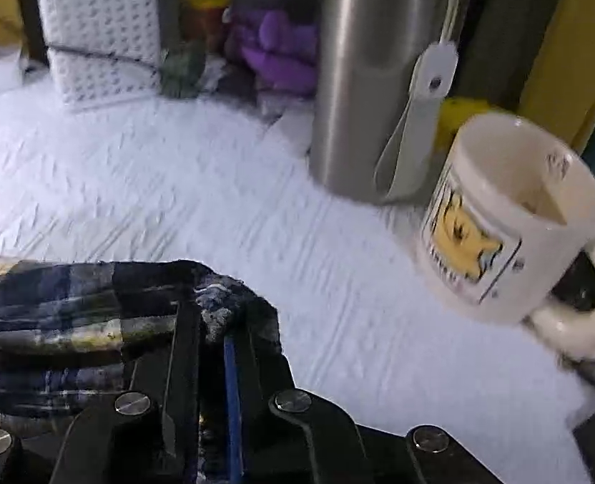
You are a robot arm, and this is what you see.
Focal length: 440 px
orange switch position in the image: not in frame
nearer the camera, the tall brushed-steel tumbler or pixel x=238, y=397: pixel x=238, y=397
